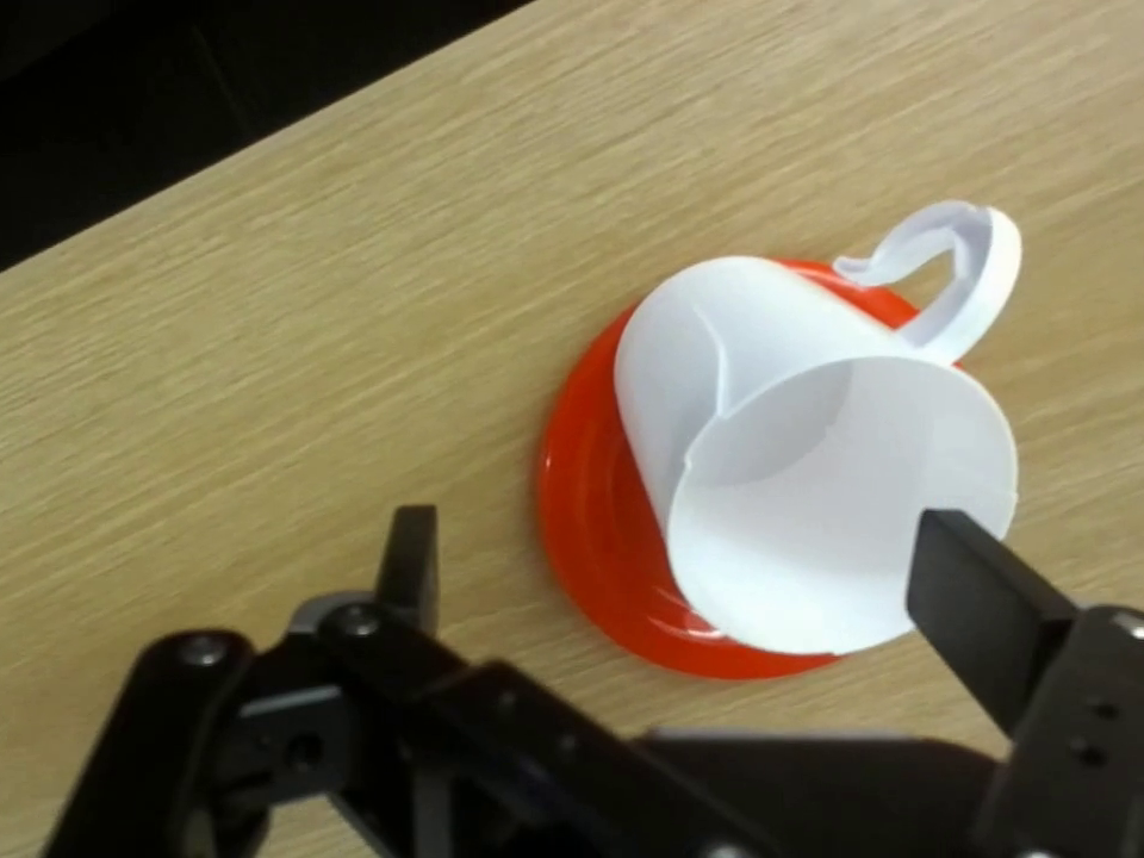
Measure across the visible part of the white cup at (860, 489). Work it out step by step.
Actual size ≈ 8.8 cm
Edges: (809, 280), (896, 635)
Size in pixels = sqrt((896 - 809)^2 + (635 - 280)^2) = 366 px
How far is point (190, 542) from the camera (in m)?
0.292
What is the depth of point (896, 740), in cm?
9.7
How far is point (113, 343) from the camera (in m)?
0.274
